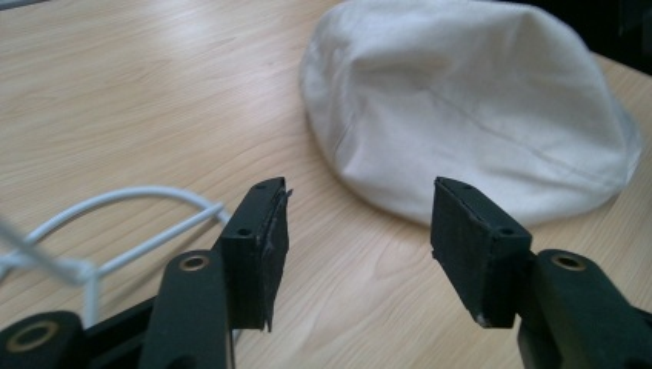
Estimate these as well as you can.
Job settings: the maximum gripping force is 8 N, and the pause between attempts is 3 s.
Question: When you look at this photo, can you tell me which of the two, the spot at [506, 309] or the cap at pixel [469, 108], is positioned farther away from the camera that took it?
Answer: The cap at pixel [469, 108]

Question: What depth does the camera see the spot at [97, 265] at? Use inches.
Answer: About 7.3in

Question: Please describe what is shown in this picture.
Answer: A dark two-fingered gripper is positioned above a light wood-grain surface on which a pale fabric item resembling a flat cap and a white wire-like object are resting.

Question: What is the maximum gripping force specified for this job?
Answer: 8 N

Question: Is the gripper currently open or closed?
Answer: The gripper is open.

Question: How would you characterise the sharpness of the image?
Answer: The image is somewhat soft and lacks fine detail.

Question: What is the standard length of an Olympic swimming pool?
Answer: An Olympic swimming pool is 50 metres long.

